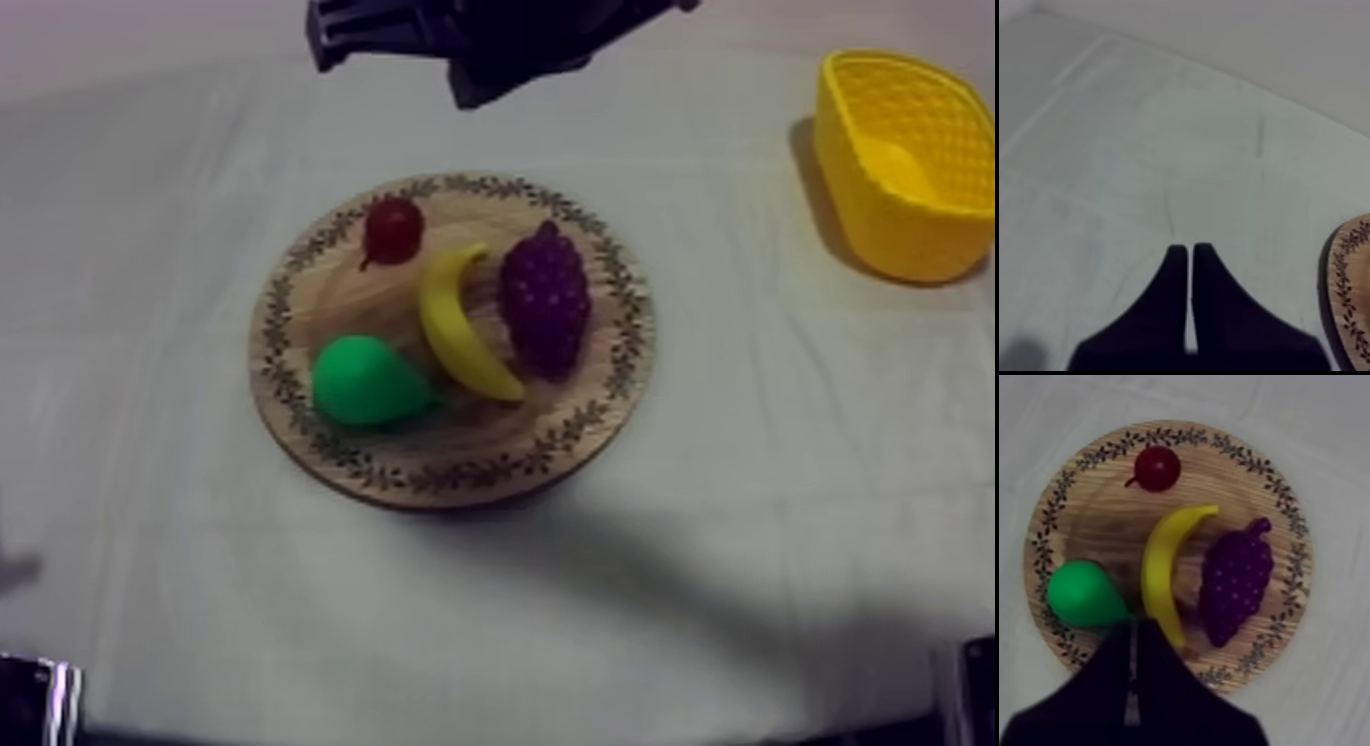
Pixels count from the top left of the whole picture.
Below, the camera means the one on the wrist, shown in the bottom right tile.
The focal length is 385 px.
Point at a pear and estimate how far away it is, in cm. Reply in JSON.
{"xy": [1082, 594], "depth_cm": 34.7}
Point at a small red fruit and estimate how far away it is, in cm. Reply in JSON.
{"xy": [1156, 468], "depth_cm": 37.2}
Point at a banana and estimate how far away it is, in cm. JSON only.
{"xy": [1166, 573], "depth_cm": 36.4}
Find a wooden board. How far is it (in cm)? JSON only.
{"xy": [1092, 523], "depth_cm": 40.8}
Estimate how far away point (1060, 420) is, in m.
0.429
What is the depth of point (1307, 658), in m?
0.374
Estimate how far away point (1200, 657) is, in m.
0.376
